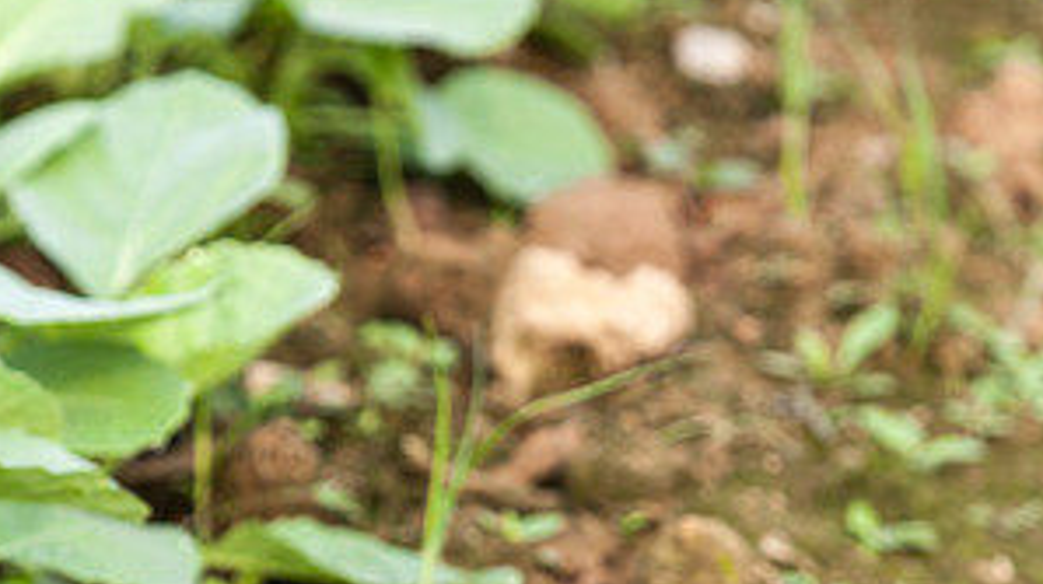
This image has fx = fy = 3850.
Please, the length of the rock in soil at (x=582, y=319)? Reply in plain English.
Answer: Lengthwise, the rock in soil at (x=582, y=319) comes in at around 44 millimetres.
